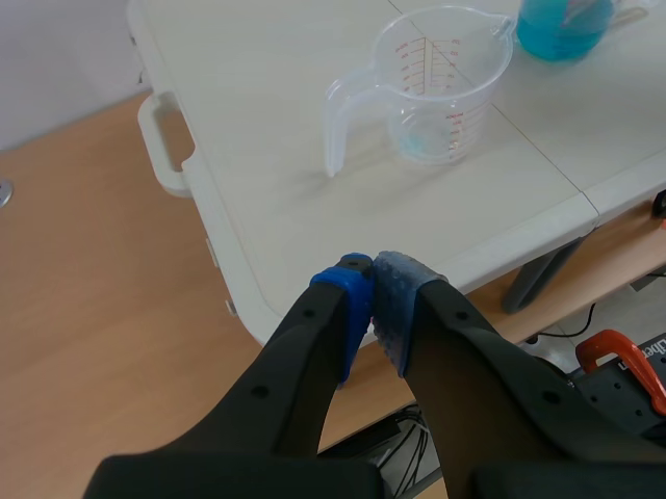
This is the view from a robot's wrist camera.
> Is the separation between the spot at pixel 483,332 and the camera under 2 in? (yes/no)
No.
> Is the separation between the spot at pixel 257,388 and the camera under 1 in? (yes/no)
No.
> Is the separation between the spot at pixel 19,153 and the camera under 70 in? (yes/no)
Yes.
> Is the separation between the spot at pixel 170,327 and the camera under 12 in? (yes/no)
No.
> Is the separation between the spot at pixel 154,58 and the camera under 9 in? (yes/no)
No.
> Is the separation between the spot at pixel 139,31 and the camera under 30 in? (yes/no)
Yes.
